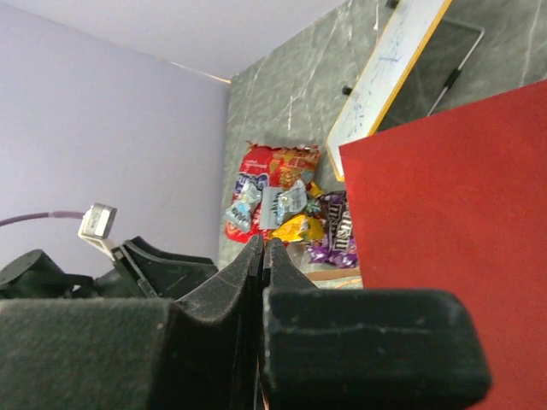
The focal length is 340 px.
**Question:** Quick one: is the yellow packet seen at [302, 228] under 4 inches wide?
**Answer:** yes

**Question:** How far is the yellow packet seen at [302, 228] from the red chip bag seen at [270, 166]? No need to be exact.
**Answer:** That's roughly 7 inches.

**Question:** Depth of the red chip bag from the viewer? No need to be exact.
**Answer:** About 26 inches from the camera.

